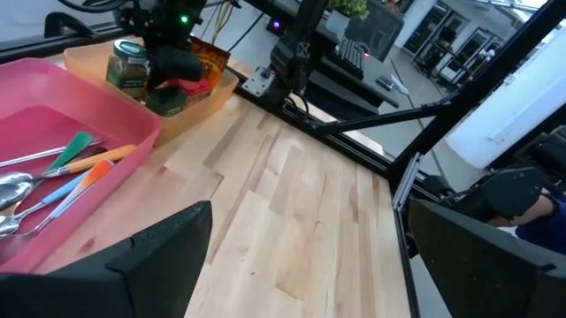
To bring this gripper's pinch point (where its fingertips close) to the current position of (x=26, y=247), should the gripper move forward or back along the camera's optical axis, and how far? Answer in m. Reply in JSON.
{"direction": "forward", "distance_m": 0.114}

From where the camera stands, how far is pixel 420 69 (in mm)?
5101

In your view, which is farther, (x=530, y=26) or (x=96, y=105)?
(x=530, y=26)

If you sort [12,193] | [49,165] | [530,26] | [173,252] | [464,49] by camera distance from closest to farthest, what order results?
[173,252] < [12,193] < [49,165] < [530,26] < [464,49]

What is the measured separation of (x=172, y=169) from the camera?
1.430ft

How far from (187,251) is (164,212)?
1.055 ft

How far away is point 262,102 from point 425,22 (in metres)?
5.254

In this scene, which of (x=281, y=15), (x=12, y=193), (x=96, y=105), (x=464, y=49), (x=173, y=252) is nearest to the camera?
(x=173, y=252)

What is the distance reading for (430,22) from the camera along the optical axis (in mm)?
4779

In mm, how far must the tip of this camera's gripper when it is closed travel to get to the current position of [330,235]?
407

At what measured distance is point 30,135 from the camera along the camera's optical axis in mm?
364

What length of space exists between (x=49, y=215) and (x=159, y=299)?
0.317 metres

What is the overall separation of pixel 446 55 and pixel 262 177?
546.8 centimetres

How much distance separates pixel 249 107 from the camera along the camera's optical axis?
2.234 ft

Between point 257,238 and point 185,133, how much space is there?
23.1 cm

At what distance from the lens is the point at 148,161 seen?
0.424 metres

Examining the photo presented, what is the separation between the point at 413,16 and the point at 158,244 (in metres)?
5.809

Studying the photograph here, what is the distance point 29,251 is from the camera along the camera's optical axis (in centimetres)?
23.3

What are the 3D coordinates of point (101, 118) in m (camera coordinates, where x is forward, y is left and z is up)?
(0.410, 0.266, 0.062)

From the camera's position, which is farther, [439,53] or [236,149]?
[439,53]

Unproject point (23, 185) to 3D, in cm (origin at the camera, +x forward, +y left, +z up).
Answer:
(30.4, 28.1, -2.5)

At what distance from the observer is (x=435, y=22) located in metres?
4.752

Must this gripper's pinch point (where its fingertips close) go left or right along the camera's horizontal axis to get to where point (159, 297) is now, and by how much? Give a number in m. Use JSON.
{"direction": "left", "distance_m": 0.042}

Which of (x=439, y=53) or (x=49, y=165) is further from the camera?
(x=439, y=53)

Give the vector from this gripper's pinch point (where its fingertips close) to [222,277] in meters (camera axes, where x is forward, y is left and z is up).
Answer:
(0.240, 0.087, -0.123)

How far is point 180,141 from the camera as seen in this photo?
0.488 meters

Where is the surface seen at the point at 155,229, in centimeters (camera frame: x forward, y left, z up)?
(7.9, 3.6, -1.9)
